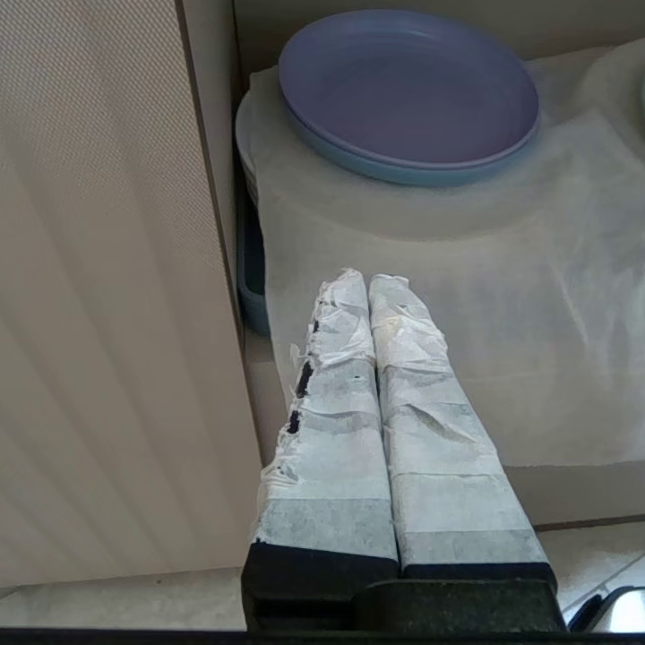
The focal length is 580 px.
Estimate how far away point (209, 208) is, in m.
0.247
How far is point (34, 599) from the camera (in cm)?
69.5
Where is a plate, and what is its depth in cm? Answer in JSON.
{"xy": [407, 86], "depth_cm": 45.7}
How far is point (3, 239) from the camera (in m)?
0.253
